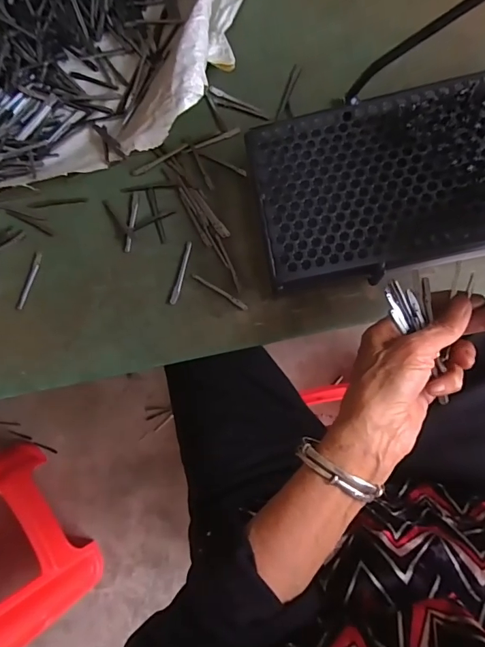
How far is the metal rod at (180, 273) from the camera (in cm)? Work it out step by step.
Edges: (191, 242), (171, 305)
Real size ≈ 6.9 cm
Apparent size = √((191 − 171)² + (305 − 242)²) = 66 px
Focal length ≈ 430 px
Distance from the camera = focal length × real size ÷ apparent size = 430 × 6.9 ÷ 66 = 45.0 cm
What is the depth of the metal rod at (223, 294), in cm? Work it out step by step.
Edges: (193, 274), (247, 310)
Real size ≈ 6.6 cm
Apparent size = √((247 − 193)² + (310 − 274)²) = 65 px
Distance from the camera = focal length × real size ÷ apparent size = 430 × 6.6 ÷ 65 = 43.7 cm
